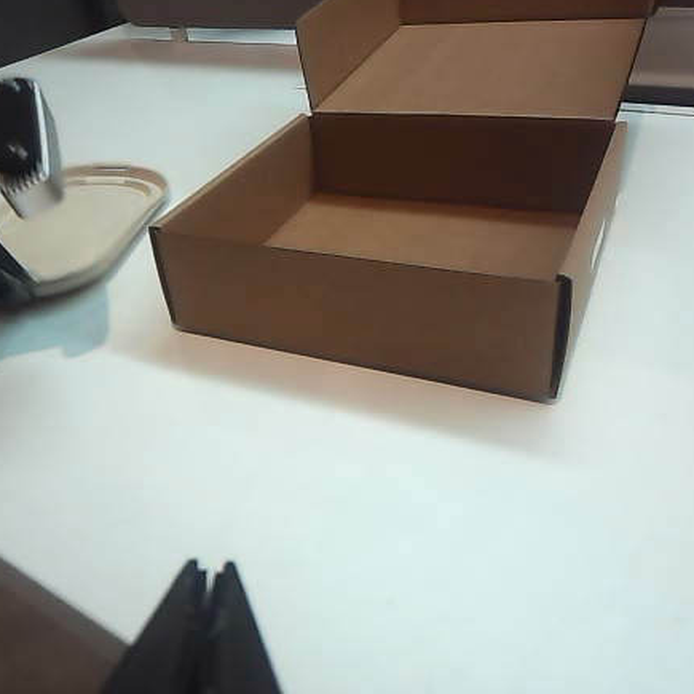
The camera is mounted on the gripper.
[INFO] forward end effector travel left to the brown box at pixel (399, 295) (cm): 21.3
[INFO] the brown box at pixel (399, 295) left/right from fingers (cm; count left as positive): -5.7
